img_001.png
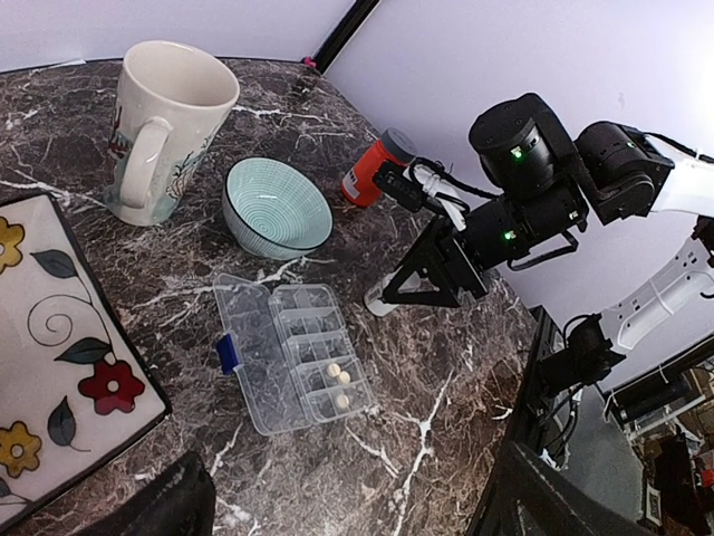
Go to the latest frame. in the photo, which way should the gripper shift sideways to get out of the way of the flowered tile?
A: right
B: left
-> A: right
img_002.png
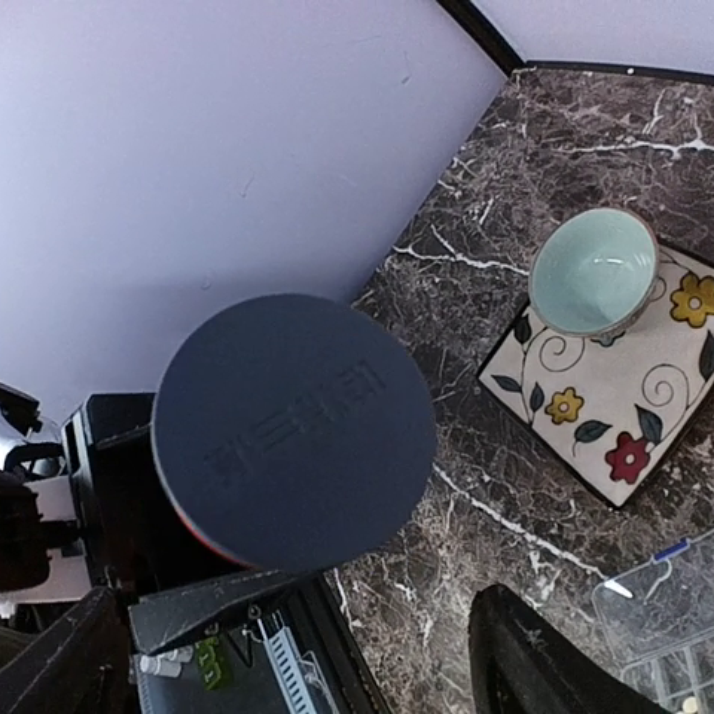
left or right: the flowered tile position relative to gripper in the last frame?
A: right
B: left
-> A: right
